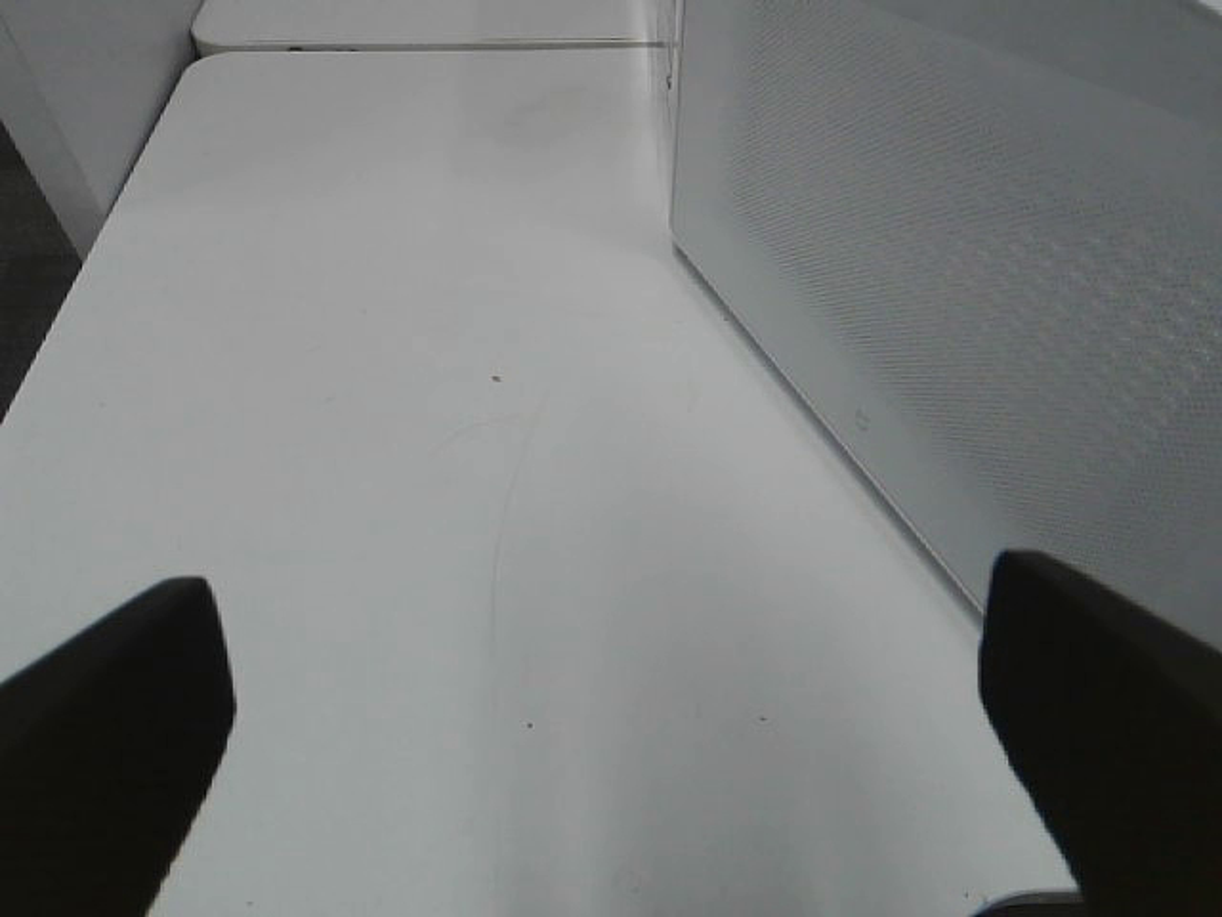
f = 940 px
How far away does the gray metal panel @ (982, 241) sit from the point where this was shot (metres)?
0.314 meters

